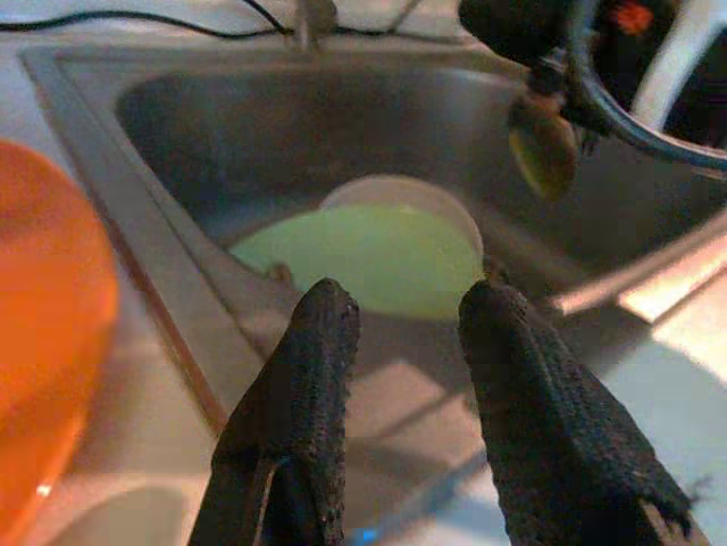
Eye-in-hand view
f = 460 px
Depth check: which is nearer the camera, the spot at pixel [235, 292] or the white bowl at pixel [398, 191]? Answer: the spot at pixel [235, 292]
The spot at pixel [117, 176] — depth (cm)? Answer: 22.7cm
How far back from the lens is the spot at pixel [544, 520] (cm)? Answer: 6.2cm
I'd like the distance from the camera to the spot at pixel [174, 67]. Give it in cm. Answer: 38.0cm
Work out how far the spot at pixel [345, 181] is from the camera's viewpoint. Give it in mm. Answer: 563mm
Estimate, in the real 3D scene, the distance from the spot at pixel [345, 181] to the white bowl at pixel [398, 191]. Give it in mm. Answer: 95mm
